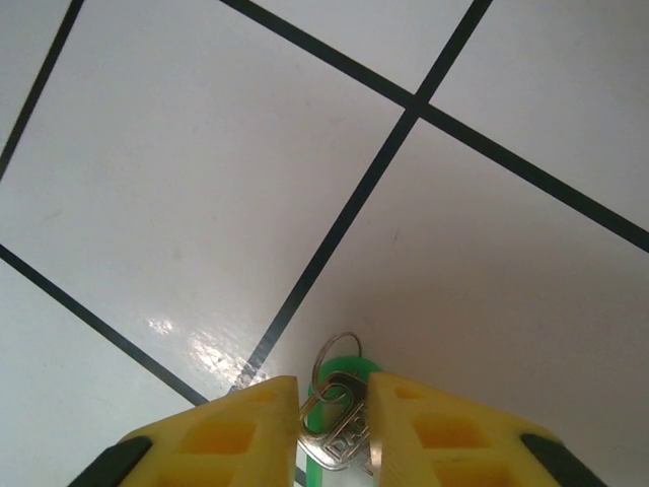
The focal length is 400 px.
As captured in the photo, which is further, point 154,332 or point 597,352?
point 154,332

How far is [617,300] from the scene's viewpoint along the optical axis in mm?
93

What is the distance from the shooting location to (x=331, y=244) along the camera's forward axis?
0.105 metres

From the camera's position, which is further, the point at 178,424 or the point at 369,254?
the point at 369,254

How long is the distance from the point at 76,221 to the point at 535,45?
0.133 metres

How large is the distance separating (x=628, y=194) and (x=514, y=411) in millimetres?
58

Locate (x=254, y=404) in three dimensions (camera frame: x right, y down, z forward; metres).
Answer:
(-0.013, 0.030, 0.075)

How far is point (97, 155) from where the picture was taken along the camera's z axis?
0.382 ft

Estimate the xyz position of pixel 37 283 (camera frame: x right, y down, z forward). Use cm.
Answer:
(-8.9, 1.1, 12.3)

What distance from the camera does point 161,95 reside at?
0.365 ft

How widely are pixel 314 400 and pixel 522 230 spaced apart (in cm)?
6.8

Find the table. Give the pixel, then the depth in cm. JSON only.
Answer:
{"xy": [153, 203], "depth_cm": 11.4}

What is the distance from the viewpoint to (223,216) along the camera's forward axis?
11.0 centimetres

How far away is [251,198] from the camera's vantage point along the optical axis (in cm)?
10.8

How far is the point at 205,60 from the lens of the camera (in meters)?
0.108

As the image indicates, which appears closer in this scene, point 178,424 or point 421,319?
point 178,424

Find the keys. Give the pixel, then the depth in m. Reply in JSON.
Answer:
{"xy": [340, 431], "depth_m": 0.104}

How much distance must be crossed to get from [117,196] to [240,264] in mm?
43

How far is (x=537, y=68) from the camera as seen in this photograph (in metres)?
0.093
